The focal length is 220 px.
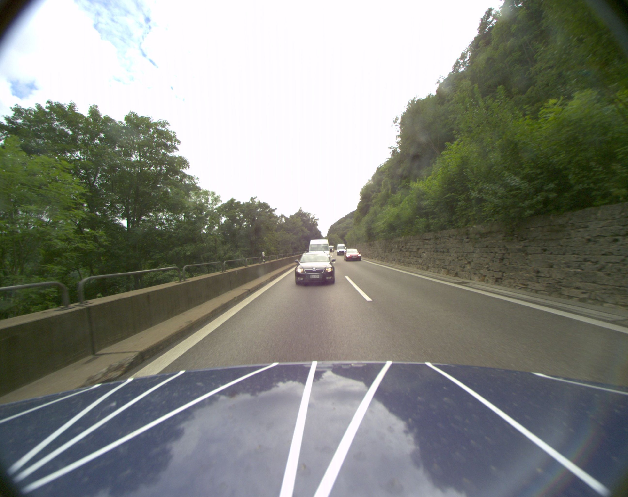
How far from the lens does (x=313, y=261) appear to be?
44.6 ft

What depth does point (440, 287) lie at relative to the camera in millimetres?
8715

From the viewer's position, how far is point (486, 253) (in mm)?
8292

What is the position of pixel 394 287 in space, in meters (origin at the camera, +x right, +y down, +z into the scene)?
(3.21, 1.48, 9.00)

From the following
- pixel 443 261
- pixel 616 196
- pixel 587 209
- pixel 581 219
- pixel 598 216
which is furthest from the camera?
pixel 443 261

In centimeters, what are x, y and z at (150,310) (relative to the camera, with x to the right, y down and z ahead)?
(-325, 116, 435)

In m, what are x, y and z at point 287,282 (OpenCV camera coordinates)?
(-1.48, 1.64, 11.61)

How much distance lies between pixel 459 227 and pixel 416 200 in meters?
4.16

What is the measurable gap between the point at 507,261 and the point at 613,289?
2.72m

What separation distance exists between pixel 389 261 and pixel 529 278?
1311 centimetres

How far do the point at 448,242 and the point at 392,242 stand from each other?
9.25 metres

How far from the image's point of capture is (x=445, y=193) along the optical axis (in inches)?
426

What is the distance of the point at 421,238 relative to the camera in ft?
46.4

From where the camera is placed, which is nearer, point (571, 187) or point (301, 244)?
point (571, 187)

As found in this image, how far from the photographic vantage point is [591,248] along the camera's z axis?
201 inches

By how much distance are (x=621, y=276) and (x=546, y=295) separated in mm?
1491

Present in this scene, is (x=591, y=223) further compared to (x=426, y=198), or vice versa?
(x=426, y=198)

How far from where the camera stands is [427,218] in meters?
13.9

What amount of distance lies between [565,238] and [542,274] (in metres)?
1.04

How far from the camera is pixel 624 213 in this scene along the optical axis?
4677 millimetres

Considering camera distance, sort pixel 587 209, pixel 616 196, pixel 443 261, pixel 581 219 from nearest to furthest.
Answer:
pixel 616 196 < pixel 581 219 < pixel 587 209 < pixel 443 261

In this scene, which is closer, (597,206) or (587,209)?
(597,206)

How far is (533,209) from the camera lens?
6693 millimetres
